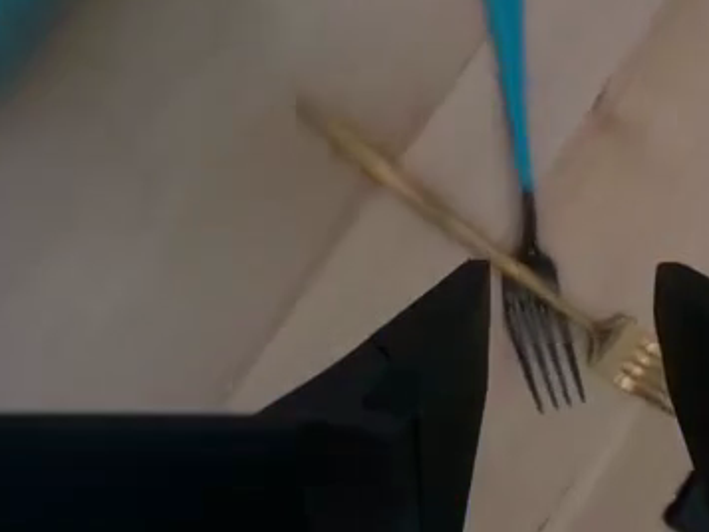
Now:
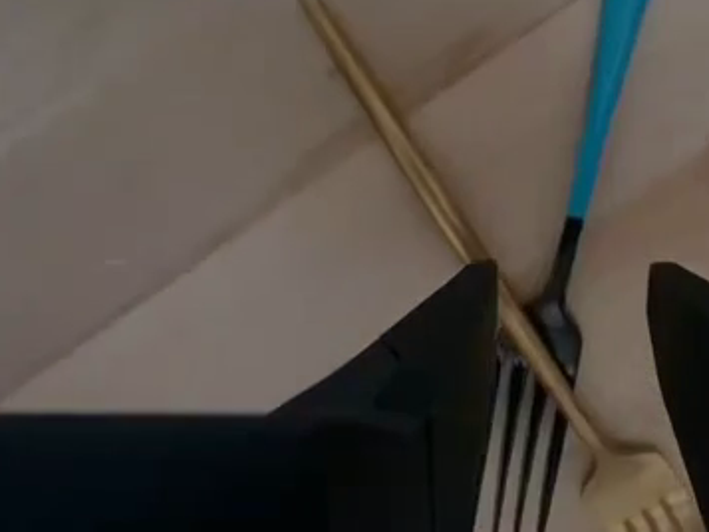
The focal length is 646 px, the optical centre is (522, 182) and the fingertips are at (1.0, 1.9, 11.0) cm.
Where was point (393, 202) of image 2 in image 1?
[405, 222]
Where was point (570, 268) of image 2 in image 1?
[535, 226]
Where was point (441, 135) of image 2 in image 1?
[423, 166]
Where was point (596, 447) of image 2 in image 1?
[590, 328]
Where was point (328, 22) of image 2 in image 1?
[322, 118]
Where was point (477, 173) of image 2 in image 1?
[454, 182]
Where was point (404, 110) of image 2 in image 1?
[395, 155]
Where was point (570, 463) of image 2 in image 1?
[578, 345]
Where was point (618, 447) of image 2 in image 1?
[602, 324]
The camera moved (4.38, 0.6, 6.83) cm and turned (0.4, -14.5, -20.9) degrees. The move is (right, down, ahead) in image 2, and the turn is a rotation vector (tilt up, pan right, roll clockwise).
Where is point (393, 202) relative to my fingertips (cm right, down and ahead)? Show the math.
Match in image 1: (405, 222)
Lens distortion: small
With the camera's turn undone = (405, 222) rotated by (-0.4, 14.5, 20.9) degrees = (559, 211)
Shift in x = 559 - 393 = 166 px
Pixels from centre = 559 - 522 = 37 px
Depth = (focal length * move right - pixels from centre * move ahead) / shift = (646 * 4.38 - 37 * 6.83) / 166 = (2829.48 - 252.71) / 166 = 2576.77 / 166 = 15.5 cm
Right of the camera = (x - centre x) * depth / focal length = (393 - 522) * 15.5 / 646 = -3.1 cm
Down from the camera = (y - centre y) * depth / focal length = (202 - 182) * 15.5 / 646 = 0.5 cm
Offset = (right, down, depth) - fingertips = (-3.1, 0.5, 15.5) - (1.0, 1.9, 11.0) = (-4.1, -1.4, 4.5) cm
Between the fingers? no
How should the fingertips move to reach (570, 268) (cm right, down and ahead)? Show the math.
Match in image 1: (535, 226)
Lens distortion: small
With the camera's turn undone = (535, 226) rotated by (-0.4, 14.5, 20.9) degrees = (681, 264)
Shift in x = 681 - 570 = 111 px
Pixels from centre = 681 - 522 = 159 px
Depth = (focal length * move right - pixels from centre * move ahead) / shift = (646 * 4.38 - 159 * 6.83) / 111 = (2829.48 - 1085.97) / 111 = 1743.51 / 111 = 15.7 cm
Right of the camera = (x - centre x) * depth / focal length = (570 - 522) * 15.7 / 646 = 1.2 cm
Down from the camera = (y - centre y) * depth / focal length = (268 - 182) * 15.7 / 646 = 2.1 cm
Offset = (right, down, depth) - fingertips = (1.2, 2.1, 15.7) - (1.0, 1.9, 11.0) = (0.2, 0.2, 4.7) cm
Between the fingers? no
